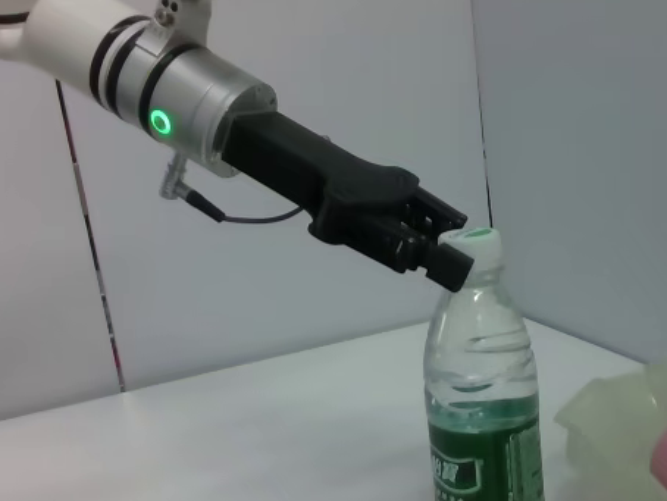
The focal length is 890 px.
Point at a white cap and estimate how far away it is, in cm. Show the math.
Pixel: (481, 243)
Edge pixels: (469, 230), (475, 274)
Span in pixels = sqrt((475 - 469)**2 + (274 - 230)**2) = 44 px
Physical span ~ 2.2 cm
Depth = focal length * physical span / span in pixels = 890 * 2.2 / 44 = 44.5 cm
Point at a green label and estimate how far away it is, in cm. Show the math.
Pixel: (487, 473)
Edge pixels: (434, 479), (541, 471)
Span in pixels = sqrt((541 - 434)**2 + (479 - 471)**2) = 107 px
Physical span ~ 5.6 cm
Depth = focal length * physical span / span in pixels = 890 * 5.6 / 107 = 46.6 cm
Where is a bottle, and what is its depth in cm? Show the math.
Pixel: (481, 375)
Edge pixels: (427, 404), (537, 397)
Span in pixels = sqrt((537 - 427)**2 + (404 - 397)**2) = 110 px
Physical span ~ 5.7 cm
Depth = focal length * physical span / span in pixels = 890 * 5.7 / 110 = 46.1 cm
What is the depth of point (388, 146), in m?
0.90
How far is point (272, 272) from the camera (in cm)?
88.2
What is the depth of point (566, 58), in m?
0.78
